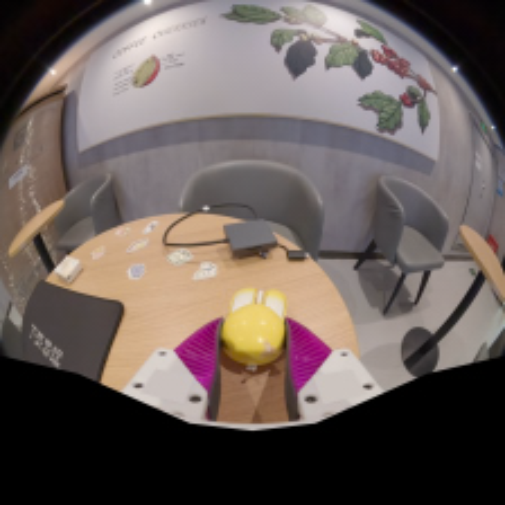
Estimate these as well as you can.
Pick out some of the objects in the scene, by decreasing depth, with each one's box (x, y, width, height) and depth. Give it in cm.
1. gray chair: [180, 160, 145, 99]; 100.2 cm
2. sticker: [90, 246, 16, 13]; 30.3 cm
3. sticker: [167, 248, 27, 18]; 29.9 cm
4. sticker: [192, 262, 24, 18]; 27.9 cm
5. sticker: [126, 264, 21, 16]; 26.9 cm

